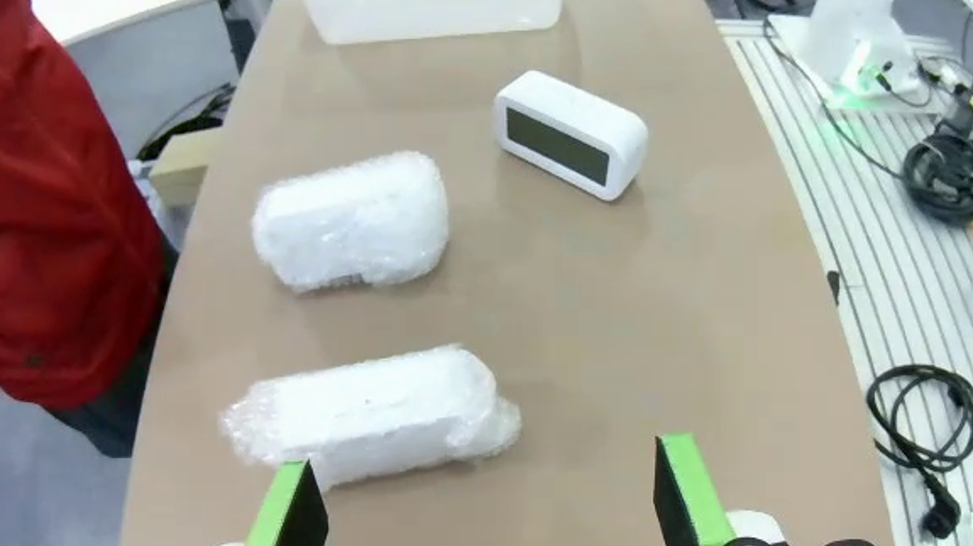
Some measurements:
Can u tell how long the clock is
Tell me briefly.
=> Lengthwise, the clock comes in at around 14.0 cm.
